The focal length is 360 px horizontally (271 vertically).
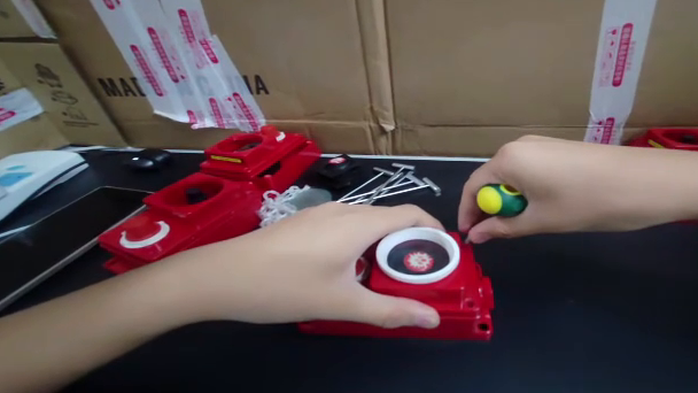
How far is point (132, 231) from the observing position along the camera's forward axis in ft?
1.04

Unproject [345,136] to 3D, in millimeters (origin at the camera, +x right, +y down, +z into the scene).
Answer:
(-3, -105, 466)

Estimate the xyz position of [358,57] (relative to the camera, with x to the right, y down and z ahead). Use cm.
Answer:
(1.0, -20.5, 37.6)

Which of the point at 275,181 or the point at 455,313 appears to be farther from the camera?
the point at 275,181

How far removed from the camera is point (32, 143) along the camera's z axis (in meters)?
0.56

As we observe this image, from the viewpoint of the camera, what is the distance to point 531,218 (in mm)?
209

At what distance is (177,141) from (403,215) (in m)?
0.43

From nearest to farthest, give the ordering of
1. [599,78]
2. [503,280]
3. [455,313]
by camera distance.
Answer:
[455,313]
[503,280]
[599,78]

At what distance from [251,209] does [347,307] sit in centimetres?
19.1

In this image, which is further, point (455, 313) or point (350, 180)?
point (350, 180)

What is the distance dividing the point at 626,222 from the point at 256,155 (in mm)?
343

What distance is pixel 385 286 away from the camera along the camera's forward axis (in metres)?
0.23

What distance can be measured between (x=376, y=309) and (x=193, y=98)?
416mm

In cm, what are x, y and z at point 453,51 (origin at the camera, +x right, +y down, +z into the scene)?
(11.2, -20.7, 34.8)

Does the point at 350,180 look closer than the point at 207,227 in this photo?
No

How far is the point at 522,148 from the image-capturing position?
194mm

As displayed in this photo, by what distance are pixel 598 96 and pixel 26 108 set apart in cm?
72.2

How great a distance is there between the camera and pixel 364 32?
1.156 ft

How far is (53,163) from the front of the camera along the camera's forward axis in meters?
0.49

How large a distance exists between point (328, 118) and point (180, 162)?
0.24m

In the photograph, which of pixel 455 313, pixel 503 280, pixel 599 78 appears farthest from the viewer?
pixel 599 78

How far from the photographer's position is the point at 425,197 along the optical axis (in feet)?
1.29

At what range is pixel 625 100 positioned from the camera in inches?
13.37
